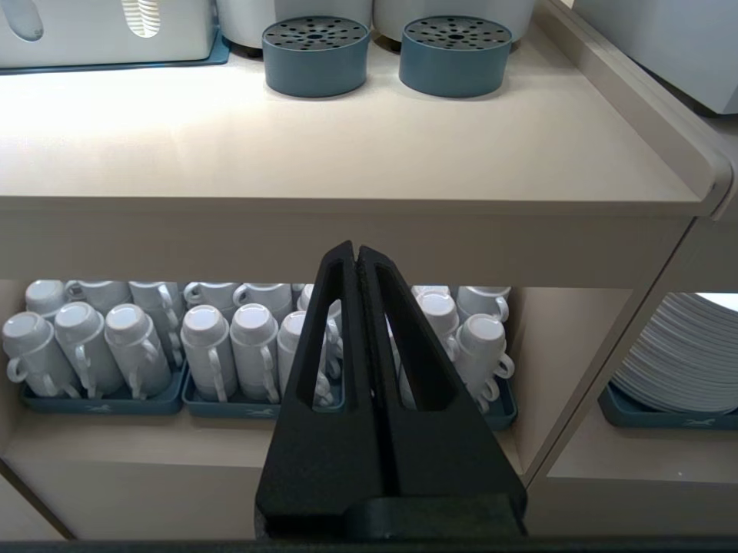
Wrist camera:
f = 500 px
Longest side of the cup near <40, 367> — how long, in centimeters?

approximately 14 cm

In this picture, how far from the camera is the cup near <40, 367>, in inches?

approximately 30 in

